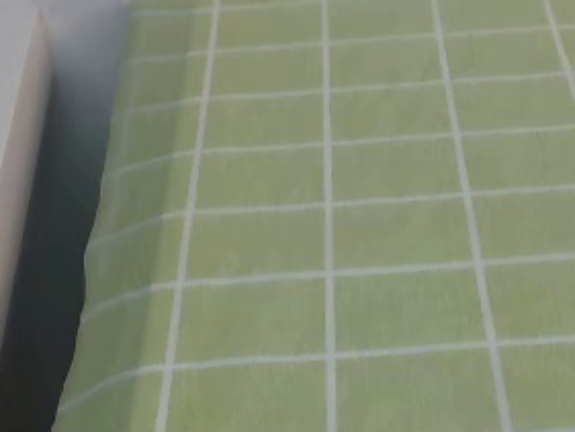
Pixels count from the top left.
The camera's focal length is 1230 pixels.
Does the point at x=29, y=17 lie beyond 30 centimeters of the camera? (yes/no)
yes
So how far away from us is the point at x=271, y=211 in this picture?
43.9 centimeters
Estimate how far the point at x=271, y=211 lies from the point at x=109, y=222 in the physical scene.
5.8 centimeters
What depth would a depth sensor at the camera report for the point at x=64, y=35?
60.4 centimeters
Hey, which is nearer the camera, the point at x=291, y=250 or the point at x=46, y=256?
the point at x=291, y=250
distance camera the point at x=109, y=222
44.8 centimeters
